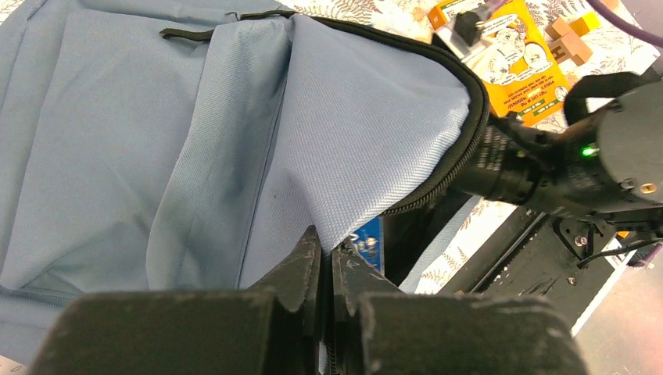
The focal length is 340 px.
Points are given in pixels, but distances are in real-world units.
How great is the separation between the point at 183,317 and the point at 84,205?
33.2 cm

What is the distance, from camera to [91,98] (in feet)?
0.998

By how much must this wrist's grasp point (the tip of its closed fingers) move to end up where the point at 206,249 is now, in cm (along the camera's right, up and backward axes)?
(-11.0, -3.3, -14.9)

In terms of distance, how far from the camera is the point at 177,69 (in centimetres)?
31.3

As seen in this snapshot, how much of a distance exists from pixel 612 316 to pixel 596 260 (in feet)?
0.245

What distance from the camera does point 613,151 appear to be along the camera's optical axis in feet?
0.495

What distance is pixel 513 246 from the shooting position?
16.94 inches

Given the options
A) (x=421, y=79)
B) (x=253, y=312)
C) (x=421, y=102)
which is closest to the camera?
(x=253, y=312)

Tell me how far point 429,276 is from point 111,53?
1.314 feet

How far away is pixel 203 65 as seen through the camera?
313mm

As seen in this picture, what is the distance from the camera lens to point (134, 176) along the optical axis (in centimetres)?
30.1

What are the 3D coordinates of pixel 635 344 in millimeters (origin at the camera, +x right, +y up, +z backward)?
(403, -205, -444)

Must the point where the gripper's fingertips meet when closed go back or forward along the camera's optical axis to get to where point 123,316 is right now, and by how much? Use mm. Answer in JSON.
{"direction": "back", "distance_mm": 117}

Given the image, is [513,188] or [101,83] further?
[101,83]

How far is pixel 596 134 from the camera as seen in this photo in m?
0.155

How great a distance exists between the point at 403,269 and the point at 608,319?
0.321 meters

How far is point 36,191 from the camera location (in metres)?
0.289

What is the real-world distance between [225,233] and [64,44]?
0.230 m

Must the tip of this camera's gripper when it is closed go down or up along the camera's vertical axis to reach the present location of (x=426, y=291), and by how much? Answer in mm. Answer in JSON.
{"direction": "down", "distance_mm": 97}

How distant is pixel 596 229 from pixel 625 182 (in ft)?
1.225

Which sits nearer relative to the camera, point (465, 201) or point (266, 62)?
point (266, 62)

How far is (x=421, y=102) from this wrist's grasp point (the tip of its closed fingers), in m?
0.076

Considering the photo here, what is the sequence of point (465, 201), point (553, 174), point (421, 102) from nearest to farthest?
point (421, 102) < point (553, 174) < point (465, 201)

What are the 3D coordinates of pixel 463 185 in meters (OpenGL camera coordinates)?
(0.092, 0.004, -0.237)

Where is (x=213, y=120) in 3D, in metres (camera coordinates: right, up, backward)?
(-0.104, 0.061, -0.293)

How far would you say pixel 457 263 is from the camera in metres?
0.402
